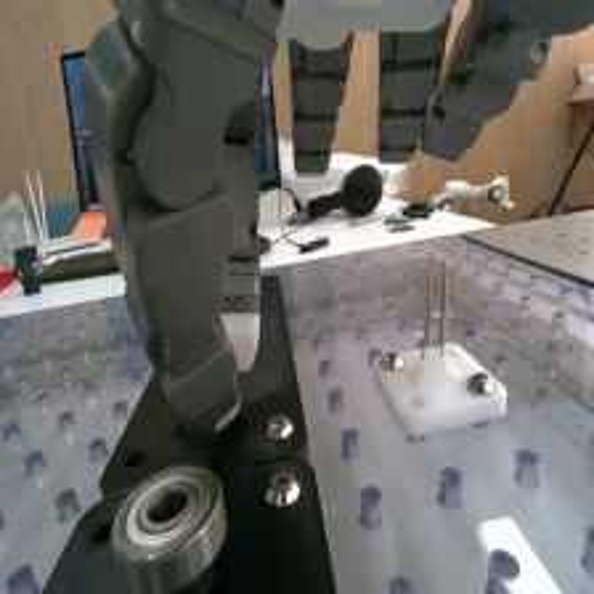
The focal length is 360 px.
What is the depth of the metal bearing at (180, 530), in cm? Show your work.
Physical span ~ 2.3 cm
Edge pixels: (112, 530), (224, 530)
Span in pixels = 224 - 112 = 112 px
Distance = focal length * physical span / span in pixels = 360 * 2.3 / 112 = 7.4 cm
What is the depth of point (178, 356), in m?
0.092
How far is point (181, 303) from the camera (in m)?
0.085
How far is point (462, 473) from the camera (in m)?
0.111
